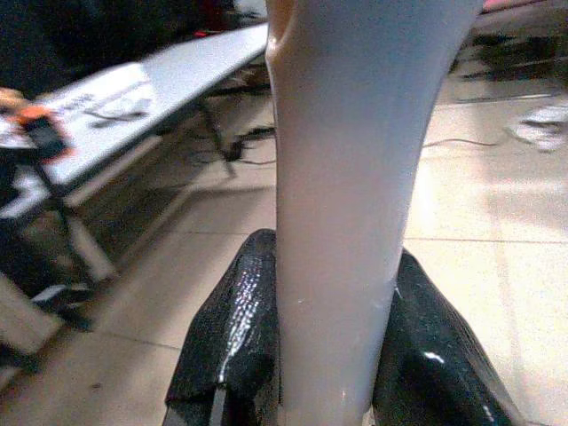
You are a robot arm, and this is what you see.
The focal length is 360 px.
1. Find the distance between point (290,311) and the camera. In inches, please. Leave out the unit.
2.5
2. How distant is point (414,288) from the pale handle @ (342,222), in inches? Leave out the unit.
0.8
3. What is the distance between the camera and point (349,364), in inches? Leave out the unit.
2.6
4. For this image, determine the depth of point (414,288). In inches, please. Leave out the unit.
2.5
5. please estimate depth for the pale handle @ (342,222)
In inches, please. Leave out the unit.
2.2
